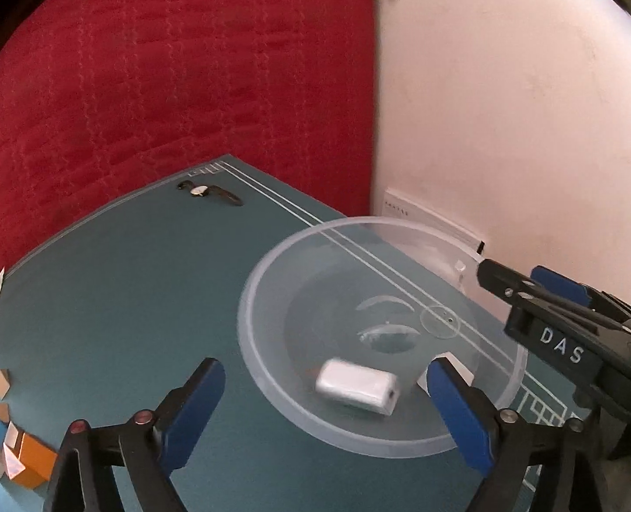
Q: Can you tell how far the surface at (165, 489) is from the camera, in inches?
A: 1.4
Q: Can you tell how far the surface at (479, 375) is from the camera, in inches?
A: 6.6
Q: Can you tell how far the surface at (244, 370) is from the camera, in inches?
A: 7.2
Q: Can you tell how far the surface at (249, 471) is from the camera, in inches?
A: 4.9
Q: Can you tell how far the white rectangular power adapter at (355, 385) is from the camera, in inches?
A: 5.7
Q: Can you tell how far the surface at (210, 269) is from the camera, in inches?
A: 10.8
